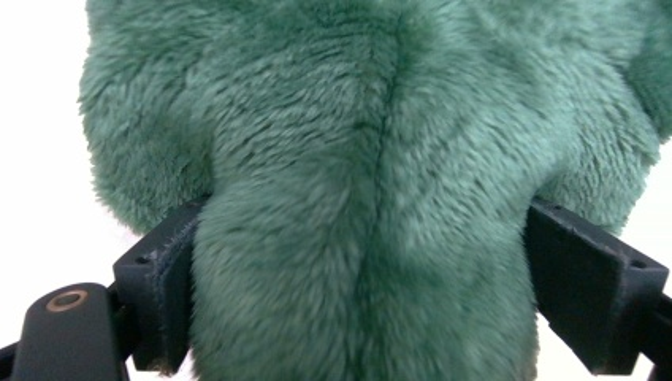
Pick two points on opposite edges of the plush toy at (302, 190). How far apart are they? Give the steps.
True span ≈ 14.9 cm
Edges: (97, 190), (642, 190)
Span in the image = 642 − 97 = 545 px
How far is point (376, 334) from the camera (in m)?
0.068
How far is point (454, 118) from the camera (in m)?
0.076
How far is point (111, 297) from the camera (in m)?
0.066
